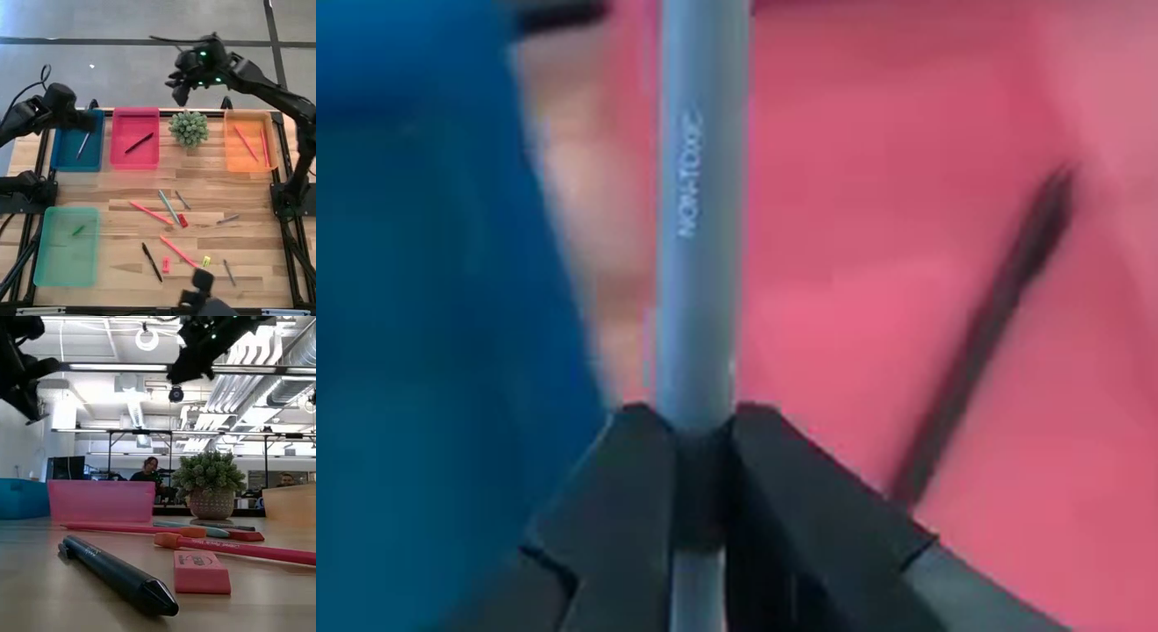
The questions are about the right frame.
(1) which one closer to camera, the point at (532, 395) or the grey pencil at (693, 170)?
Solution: the grey pencil at (693, 170)
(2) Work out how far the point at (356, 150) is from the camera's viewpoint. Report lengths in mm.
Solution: 303 millimeters
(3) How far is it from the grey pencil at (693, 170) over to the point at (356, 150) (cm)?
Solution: 24.0 centimeters
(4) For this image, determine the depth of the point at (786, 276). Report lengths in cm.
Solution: 34.2 centimeters
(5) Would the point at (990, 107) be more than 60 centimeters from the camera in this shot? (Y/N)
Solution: N
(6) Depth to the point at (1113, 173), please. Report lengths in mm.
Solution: 391 millimeters
